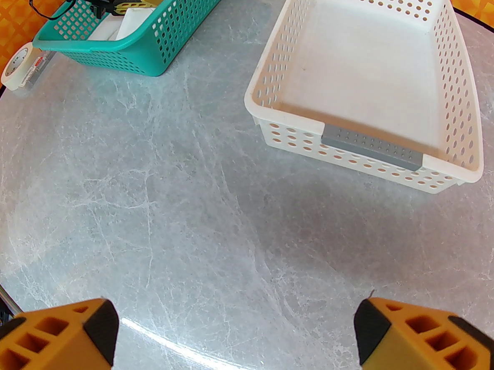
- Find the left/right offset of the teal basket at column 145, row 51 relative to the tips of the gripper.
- Should be 0.099 m left.
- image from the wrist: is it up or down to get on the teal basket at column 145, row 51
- It has to go up to point at the teal basket at column 145, row 51.
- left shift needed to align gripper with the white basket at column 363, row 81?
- Nope.
